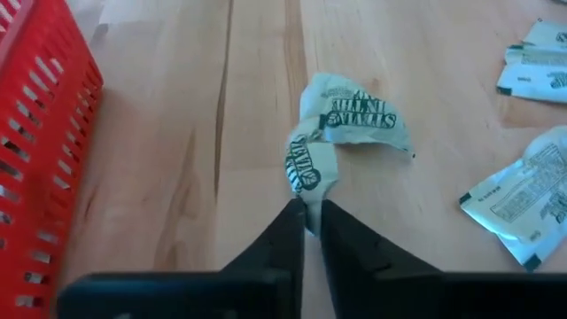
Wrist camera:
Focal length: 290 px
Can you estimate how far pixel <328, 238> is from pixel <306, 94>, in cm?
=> 7.6 cm
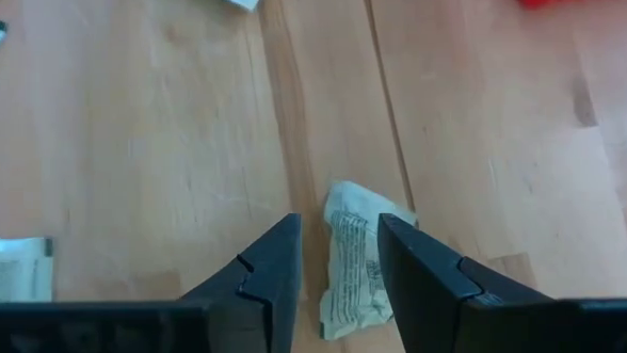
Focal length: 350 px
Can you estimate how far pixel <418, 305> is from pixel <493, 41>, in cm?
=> 12.0 cm
